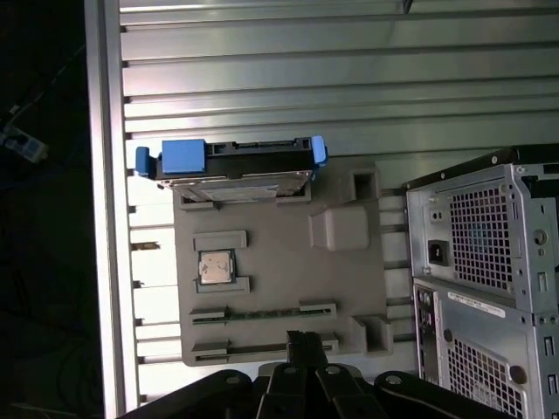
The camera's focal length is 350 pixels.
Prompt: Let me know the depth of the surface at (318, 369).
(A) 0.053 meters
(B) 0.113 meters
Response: B

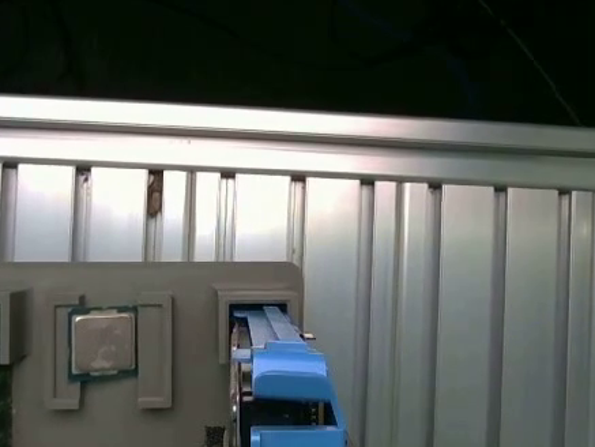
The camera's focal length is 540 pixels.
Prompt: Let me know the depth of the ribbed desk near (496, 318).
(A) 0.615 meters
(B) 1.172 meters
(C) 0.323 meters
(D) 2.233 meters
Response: C

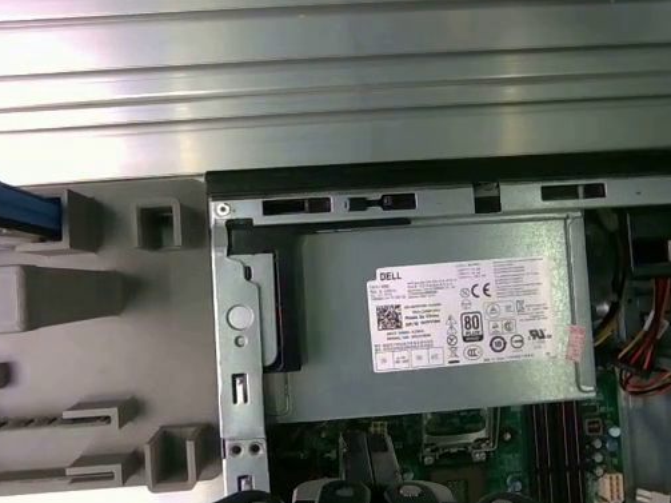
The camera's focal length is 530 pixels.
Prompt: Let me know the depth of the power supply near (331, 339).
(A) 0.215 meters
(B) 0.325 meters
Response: A

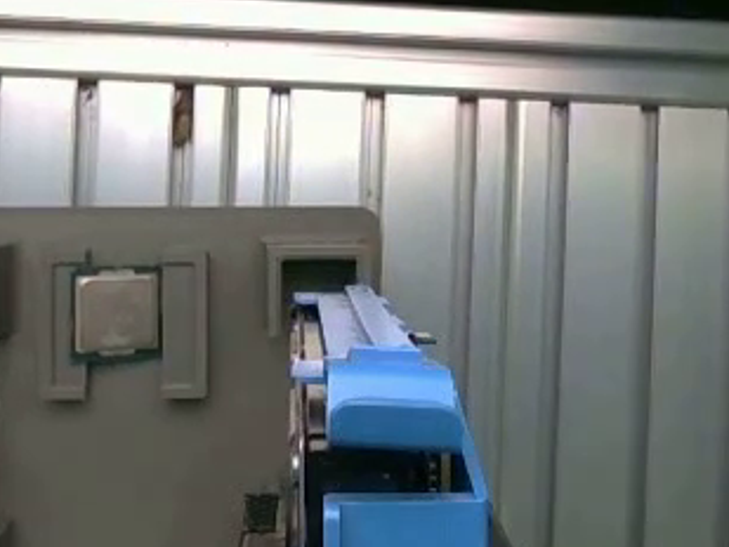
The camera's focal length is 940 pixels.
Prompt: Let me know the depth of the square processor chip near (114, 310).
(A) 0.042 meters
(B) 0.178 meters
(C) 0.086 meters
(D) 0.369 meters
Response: D

